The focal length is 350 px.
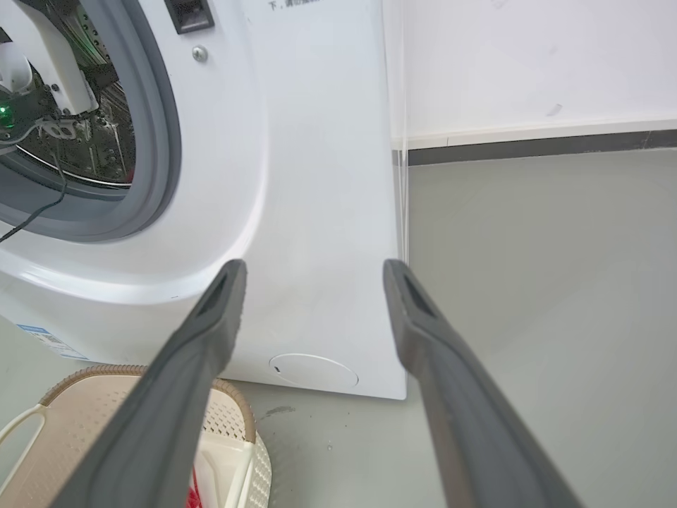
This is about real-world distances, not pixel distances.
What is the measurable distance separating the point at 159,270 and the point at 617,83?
2.793 ft

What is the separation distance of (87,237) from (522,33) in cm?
77.0

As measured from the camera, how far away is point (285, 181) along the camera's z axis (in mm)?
222

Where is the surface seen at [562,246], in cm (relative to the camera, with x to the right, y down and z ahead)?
(38.6, -1.3, 62.7)

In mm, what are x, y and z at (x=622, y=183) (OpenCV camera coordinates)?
(549, -138, 700)

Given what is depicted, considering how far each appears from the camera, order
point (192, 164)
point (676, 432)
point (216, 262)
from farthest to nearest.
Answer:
point (676, 432) → point (216, 262) → point (192, 164)

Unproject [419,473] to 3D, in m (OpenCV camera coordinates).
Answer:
(0.098, 0.268, 0.430)

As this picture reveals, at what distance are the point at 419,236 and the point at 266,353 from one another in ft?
1.35

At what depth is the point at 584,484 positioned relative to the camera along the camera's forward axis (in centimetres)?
39.6

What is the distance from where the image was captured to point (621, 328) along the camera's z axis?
0.51 meters

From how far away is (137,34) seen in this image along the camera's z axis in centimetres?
18.4

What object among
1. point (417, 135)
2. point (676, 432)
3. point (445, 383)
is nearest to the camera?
point (445, 383)

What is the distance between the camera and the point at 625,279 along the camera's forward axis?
22.12 inches

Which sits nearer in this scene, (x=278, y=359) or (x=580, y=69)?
(x=278, y=359)

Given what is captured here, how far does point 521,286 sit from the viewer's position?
0.59m

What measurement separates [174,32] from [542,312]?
584mm

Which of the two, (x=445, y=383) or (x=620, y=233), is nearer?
(x=445, y=383)

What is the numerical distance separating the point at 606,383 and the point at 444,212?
1.298ft

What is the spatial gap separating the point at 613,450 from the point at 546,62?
2.112 ft

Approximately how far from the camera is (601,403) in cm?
45.0

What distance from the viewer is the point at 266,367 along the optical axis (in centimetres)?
45.7

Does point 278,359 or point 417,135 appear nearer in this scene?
point 278,359

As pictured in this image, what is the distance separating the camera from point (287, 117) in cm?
19.0
